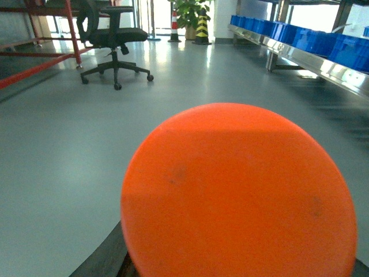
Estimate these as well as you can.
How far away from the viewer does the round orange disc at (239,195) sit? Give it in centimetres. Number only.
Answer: 6.8
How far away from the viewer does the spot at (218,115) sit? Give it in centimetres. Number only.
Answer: 8.3
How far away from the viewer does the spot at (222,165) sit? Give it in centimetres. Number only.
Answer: 7.1
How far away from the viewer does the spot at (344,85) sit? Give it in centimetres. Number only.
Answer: 121.8
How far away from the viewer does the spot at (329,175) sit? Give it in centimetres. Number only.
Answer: 7.1
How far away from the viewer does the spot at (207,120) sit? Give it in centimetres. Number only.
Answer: 8.1
